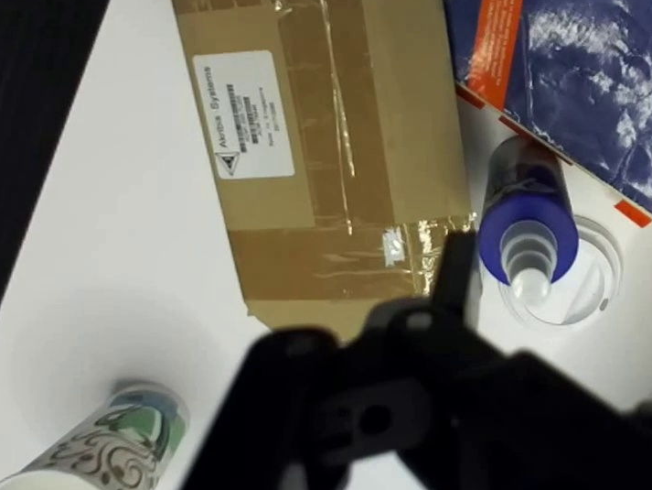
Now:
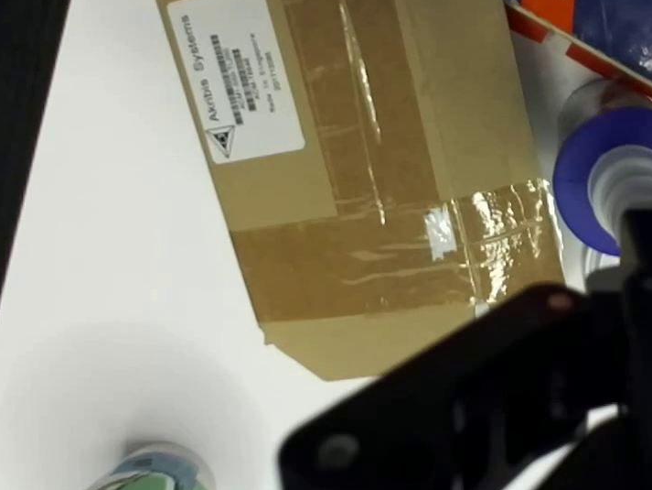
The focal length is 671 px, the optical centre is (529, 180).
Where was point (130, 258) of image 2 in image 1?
[134, 237]
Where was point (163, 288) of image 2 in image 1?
[160, 262]
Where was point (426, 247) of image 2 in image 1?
[381, 256]
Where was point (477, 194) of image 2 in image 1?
[423, 221]
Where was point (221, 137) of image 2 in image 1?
[228, 160]
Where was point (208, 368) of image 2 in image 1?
[192, 327]
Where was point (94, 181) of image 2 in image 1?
[109, 174]
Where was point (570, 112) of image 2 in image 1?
[498, 158]
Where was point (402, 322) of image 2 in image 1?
[357, 308]
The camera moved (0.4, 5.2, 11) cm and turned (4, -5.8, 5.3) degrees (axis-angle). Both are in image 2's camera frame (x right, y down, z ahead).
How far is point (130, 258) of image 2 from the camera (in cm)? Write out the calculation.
Same point in image 1: (134, 237)
Lens distortion: small
Corrected for the turn = (134, 237) rotated by (-4, 5.8, -5.3) degrees = (226, 312)
Disparity in x = 226 − 130 = 96 px
Pixels from centre = 226 − 529 = -303 px
Depth = (focal length × move right − pixels from centre × move ahead) ÷ disparity = (671 × 0.4 − (-303) × 11) ÷ 96 = (268.4 − (-3333)) ÷ 96 = 3601.4 ÷ 96 = 37.5 cm
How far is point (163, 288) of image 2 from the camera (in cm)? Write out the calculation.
Same point in image 1: (160, 262)
Lens distortion: small
Corrected for the turn = (160, 262) rotated by (-4, 5.8, -5.3) degrees = (251, 335)
Disparity in x = 251 − 163 = 88 px
Pixels from centre = 251 − 529 = -278 px
Depth = (focal length × move right − pixels from centre × move ahead) ÷ disparity = (671 × 0.4 − (-278) × 11) ÷ 88 = (268.4 − (-3058)) ÷ 88 = 3326.4 ÷ 88 = 37.8 cm
